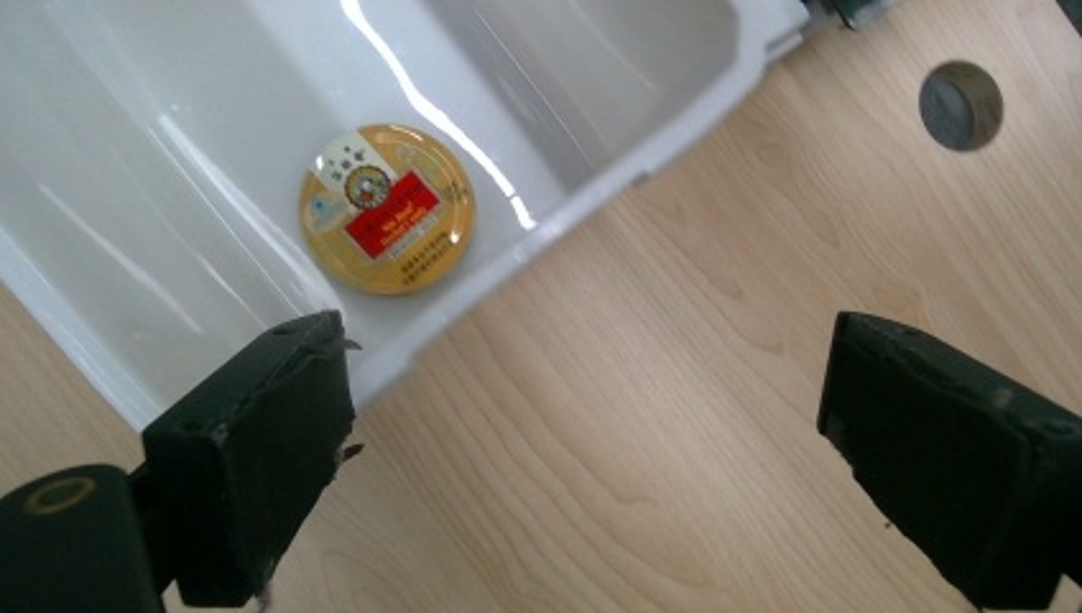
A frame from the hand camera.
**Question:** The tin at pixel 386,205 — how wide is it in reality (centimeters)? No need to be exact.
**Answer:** 7 centimeters

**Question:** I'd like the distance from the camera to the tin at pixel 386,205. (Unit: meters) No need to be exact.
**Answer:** 0.22 meters

